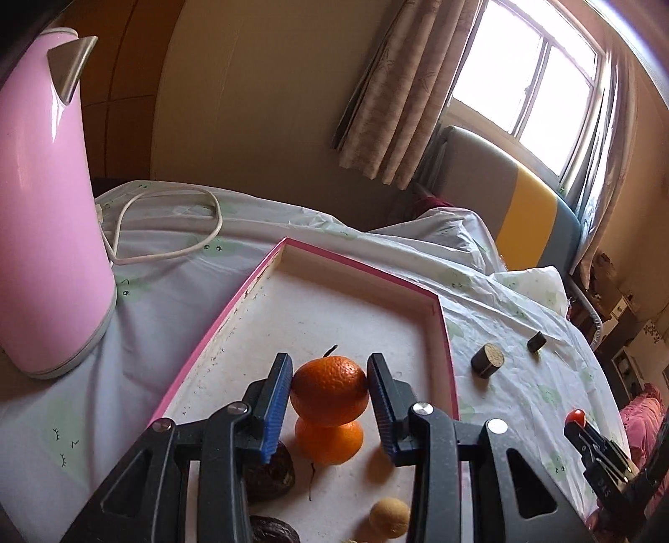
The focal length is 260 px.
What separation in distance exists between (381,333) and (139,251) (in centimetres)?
27.7

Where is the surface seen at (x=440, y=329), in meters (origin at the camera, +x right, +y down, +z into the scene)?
(0.112, 0.038, 0.240)

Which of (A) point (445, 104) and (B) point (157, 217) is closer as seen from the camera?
(B) point (157, 217)

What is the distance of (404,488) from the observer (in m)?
0.14

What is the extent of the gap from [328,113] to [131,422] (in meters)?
1.21

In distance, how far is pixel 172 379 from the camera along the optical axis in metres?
0.15

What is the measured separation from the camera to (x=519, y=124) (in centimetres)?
91.5

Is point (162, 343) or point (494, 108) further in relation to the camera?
point (494, 108)

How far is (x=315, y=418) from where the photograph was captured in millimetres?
109

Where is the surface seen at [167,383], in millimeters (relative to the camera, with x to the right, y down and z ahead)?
(-114, 65, 148)

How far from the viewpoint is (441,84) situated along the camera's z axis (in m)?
0.67

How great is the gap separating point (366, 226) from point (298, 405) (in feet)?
4.07

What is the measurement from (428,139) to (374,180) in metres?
0.35

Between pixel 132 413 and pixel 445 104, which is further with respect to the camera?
pixel 445 104

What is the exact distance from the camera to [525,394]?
0.25 meters

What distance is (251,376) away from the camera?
0.569 ft

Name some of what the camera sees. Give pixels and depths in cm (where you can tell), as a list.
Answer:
- sheet (523, 376): 27.5 cm
- small tan fruit (390, 517)
- tomato (576, 416)
- orange (329, 389): 10.6 cm
- pink kettle (46, 209)
- pink tray (442, 330): 23.6 cm

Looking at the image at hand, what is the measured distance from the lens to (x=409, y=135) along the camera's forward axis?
82.4 cm
